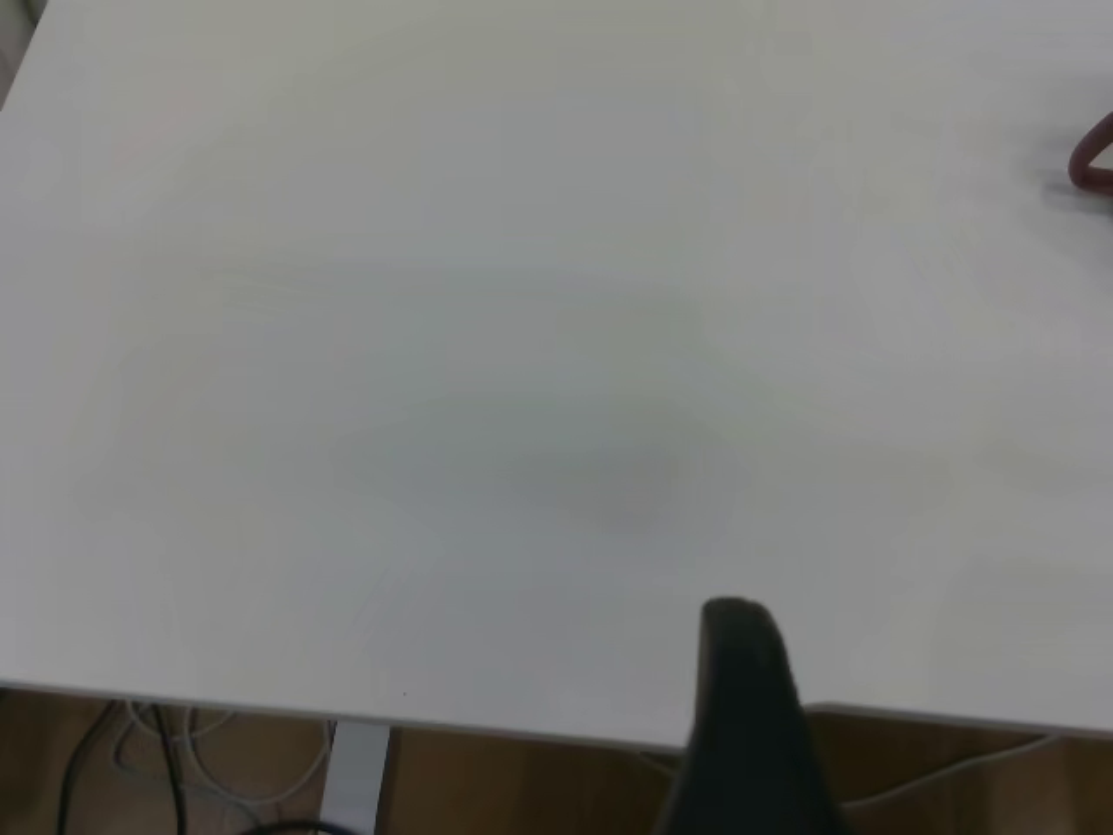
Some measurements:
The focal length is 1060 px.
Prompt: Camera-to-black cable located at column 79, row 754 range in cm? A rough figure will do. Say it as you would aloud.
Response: One hundred fifty-seven centimetres.

